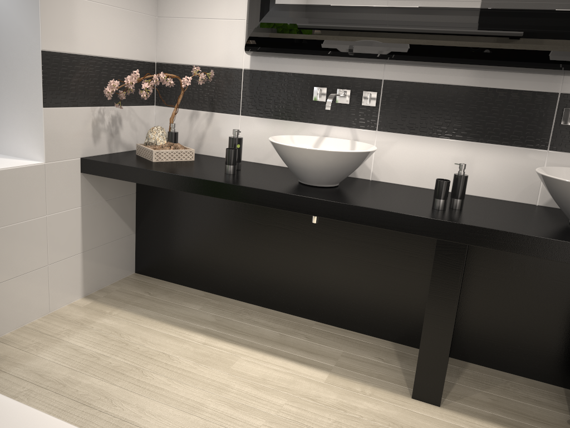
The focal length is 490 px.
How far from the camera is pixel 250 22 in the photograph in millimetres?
2687

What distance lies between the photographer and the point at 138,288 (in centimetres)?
314

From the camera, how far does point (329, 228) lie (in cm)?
276

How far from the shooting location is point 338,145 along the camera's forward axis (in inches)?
109

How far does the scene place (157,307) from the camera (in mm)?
2910

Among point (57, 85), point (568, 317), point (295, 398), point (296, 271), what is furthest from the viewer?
point (296, 271)

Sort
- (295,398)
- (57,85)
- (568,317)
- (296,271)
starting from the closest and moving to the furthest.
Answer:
1. (295,398)
2. (568,317)
3. (57,85)
4. (296,271)

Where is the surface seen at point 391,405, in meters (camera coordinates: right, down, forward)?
(0.47, 0.92, 2.18)

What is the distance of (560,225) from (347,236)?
3.42 feet

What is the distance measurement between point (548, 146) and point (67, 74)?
2.47 m

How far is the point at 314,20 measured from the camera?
2.52m

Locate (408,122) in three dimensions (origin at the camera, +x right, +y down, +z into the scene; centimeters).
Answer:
(67, -41, 267)

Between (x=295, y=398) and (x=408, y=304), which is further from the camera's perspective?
(x=408, y=304)

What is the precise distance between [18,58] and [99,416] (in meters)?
1.76

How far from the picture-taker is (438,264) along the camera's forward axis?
82.1 inches

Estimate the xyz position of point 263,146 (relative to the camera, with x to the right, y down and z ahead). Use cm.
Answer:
(-14, -32, 303)

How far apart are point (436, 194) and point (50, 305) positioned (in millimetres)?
2129

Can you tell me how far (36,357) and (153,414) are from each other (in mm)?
722

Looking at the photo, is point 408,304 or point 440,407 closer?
point 440,407

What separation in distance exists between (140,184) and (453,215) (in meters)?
2.00

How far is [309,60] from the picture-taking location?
2820 millimetres

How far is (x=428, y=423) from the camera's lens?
6.83 feet

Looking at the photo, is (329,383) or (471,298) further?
(471,298)
